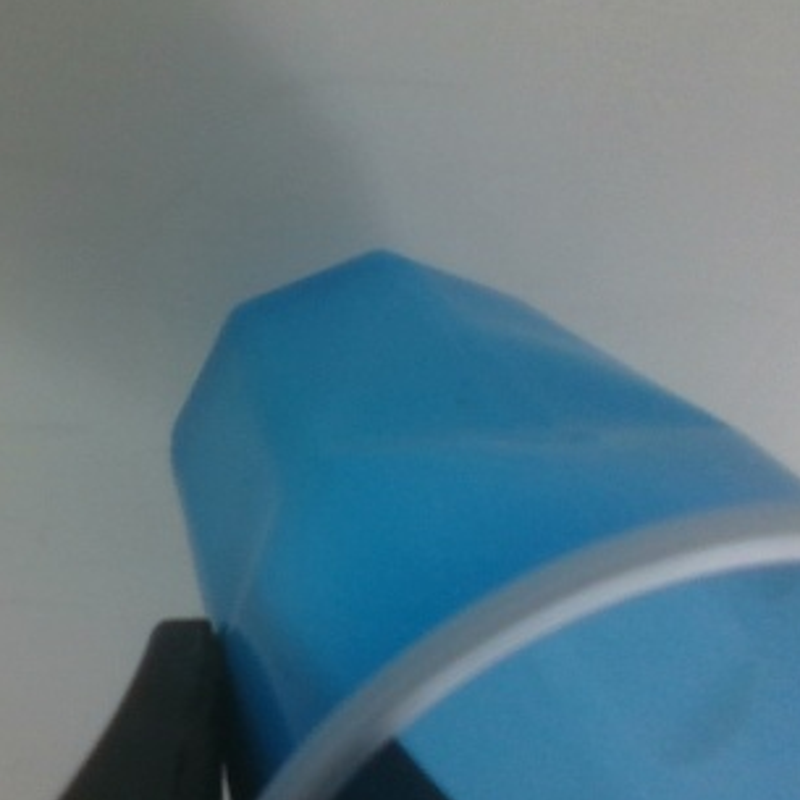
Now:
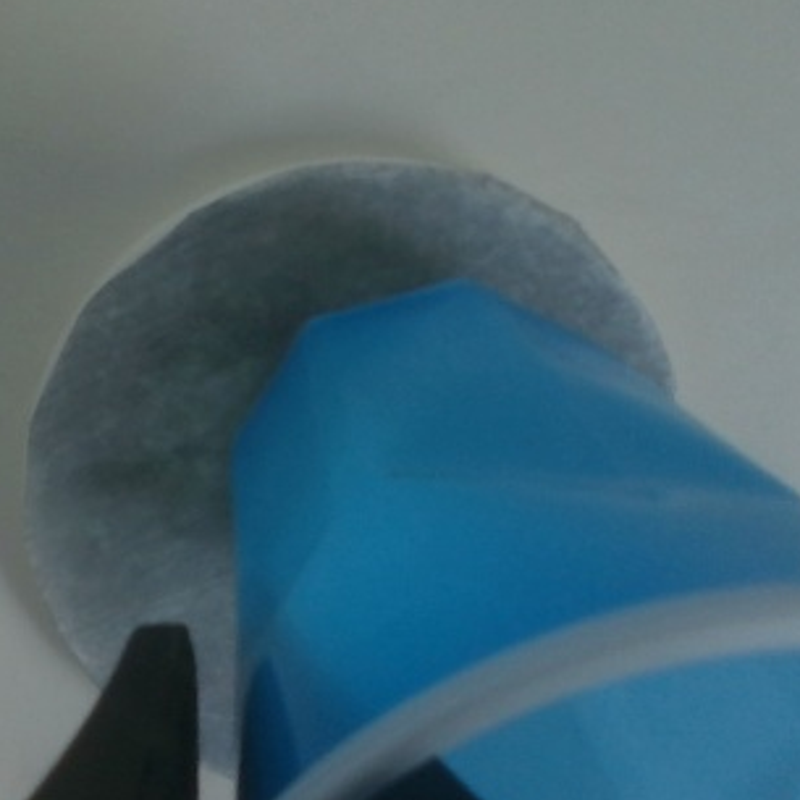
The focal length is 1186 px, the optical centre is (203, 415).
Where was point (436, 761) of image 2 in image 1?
on the gripper
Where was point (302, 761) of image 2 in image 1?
on the gripper
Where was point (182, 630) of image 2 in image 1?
on the gripper
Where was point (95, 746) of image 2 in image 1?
on the gripper
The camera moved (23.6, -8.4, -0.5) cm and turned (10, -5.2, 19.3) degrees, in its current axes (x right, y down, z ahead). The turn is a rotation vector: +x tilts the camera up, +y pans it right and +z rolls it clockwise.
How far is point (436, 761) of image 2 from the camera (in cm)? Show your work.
Match in image 1: it moves with the camera, so can't triangulate
Depth ≈ 8.9 cm
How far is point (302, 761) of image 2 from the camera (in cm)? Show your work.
Match in image 1: it moves with the camera, so can't triangulate
Depth ≈ 9.6 cm
